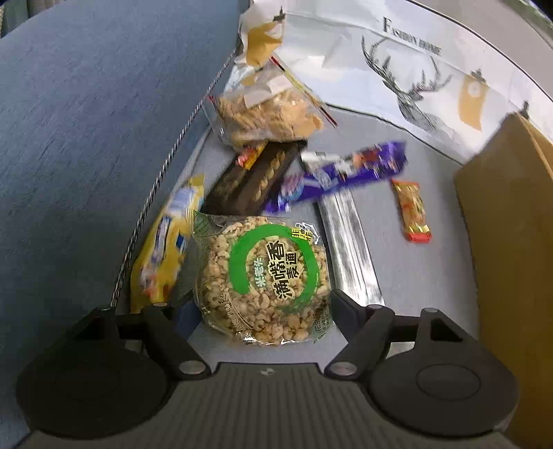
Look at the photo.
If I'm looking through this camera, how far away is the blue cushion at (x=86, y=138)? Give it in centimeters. About 8.7 centimeters.
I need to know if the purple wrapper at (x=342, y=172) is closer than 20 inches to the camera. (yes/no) Yes.
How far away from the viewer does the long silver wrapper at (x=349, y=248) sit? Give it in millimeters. Close to 197 millimeters.
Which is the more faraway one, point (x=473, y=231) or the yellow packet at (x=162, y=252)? Point (x=473, y=231) is farther.
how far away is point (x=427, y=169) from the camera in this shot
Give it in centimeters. The depth is 26.3 centimeters.
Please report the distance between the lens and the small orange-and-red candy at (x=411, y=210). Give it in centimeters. 21.9 centimeters, roughly.
